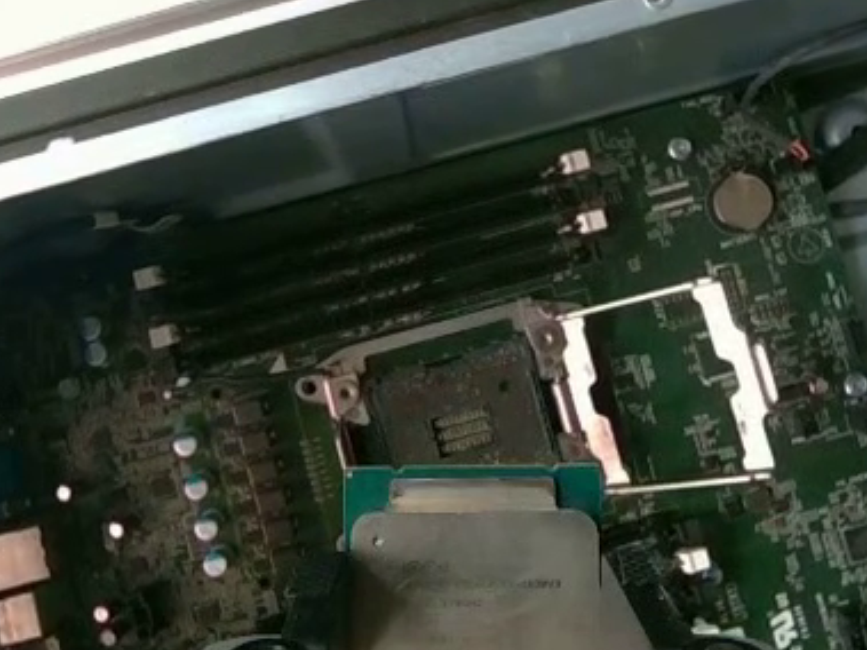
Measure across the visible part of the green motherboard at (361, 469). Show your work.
Real span ≈ 28.1 cm
Edges: (46, 533), (865, 369)
Apparent span = √((865 - 46)² + (533 - 369)²) = 835 px
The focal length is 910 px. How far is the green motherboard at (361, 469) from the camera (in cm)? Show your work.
Distance = focal length · real span / apparent span = 910 · 28.1 / 835 = 30.6 cm
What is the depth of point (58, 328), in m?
0.317
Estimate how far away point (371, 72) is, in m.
0.170
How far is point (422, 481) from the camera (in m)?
0.163
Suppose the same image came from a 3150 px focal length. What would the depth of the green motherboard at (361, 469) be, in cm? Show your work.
Distance = focal length · real span / apparent span = 3150 · 28.1 / 835 = 106.0 cm
